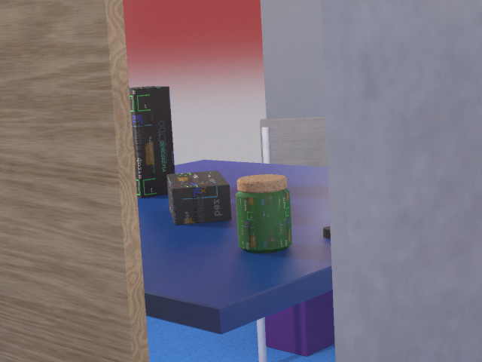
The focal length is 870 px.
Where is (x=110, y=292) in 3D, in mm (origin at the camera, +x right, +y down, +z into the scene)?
(-122, 105, 813)

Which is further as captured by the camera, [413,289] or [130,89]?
[130,89]

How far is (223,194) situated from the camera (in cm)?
135.0

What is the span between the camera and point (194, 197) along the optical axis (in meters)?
1.345

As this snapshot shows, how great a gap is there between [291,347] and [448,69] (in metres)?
2.440

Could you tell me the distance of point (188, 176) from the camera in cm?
145.6

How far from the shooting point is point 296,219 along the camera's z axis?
134.2 centimetres

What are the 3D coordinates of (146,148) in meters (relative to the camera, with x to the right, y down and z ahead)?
(-0.175, -0.059, 1.609)

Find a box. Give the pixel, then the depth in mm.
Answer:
[152, 139], 1613 mm

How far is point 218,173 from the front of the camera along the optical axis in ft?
4.829

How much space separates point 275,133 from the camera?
3318 millimetres

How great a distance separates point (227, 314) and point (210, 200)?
45.0cm

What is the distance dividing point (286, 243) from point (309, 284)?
0.127m

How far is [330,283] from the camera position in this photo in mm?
1047

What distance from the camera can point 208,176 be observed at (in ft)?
4.736

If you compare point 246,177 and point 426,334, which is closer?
point 426,334

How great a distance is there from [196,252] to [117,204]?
0.382 m

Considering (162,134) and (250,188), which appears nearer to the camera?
(250,188)
